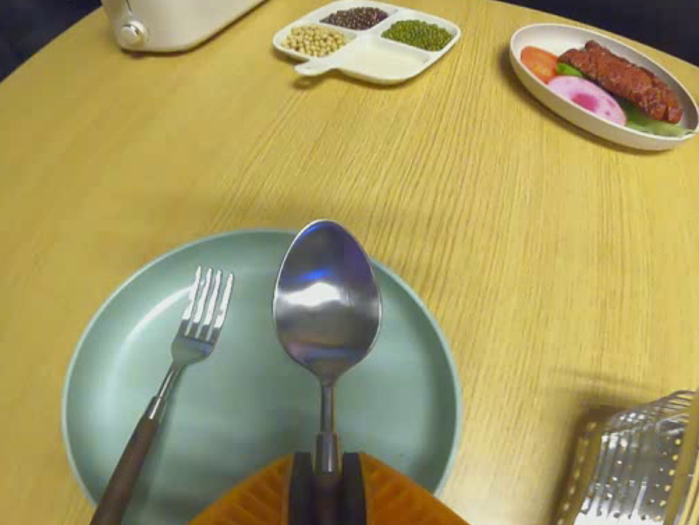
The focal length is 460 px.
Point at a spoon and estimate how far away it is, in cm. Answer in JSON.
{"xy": [327, 300], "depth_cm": 17.4}
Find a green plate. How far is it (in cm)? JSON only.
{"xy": [391, 418], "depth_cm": 22.3}
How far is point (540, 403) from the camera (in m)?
0.23
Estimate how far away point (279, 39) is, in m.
0.40
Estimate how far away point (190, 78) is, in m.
0.40
